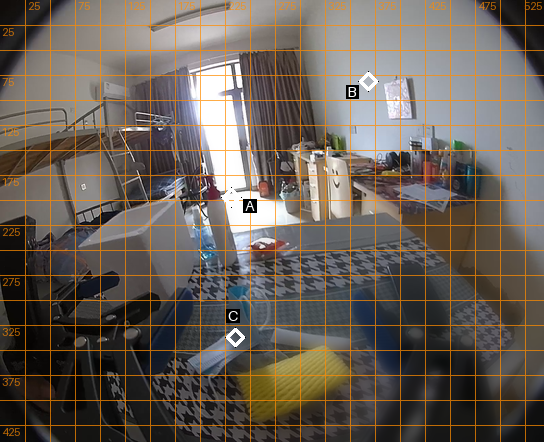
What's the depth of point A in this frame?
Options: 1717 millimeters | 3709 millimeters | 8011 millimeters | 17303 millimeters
3709 millimeters

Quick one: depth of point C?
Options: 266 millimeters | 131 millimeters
266 millimeters

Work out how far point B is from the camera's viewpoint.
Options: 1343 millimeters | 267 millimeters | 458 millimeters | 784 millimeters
1343 millimeters

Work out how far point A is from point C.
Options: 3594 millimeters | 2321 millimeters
3594 millimeters

